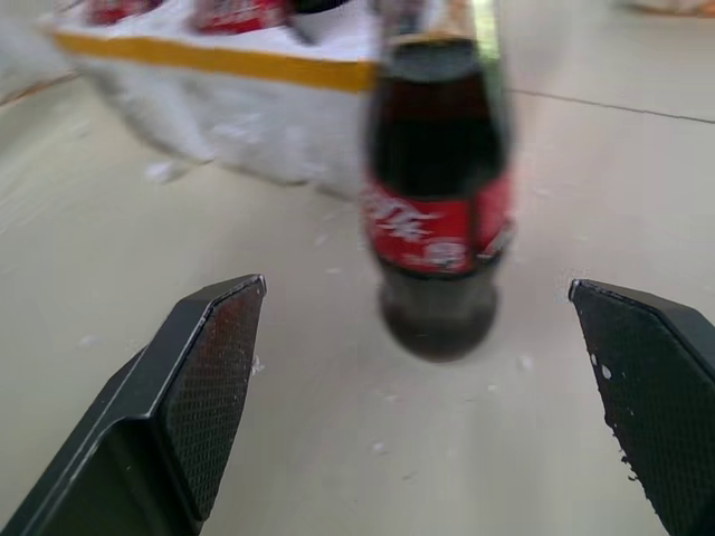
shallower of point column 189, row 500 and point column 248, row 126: Point column 189, row 500
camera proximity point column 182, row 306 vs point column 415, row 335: Point column 182, row 306
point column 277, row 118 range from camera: 23.8 cm
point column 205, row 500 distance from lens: 6.8 cm
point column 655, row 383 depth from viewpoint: 7.2 cm
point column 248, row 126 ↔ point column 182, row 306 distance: 20.4 cm
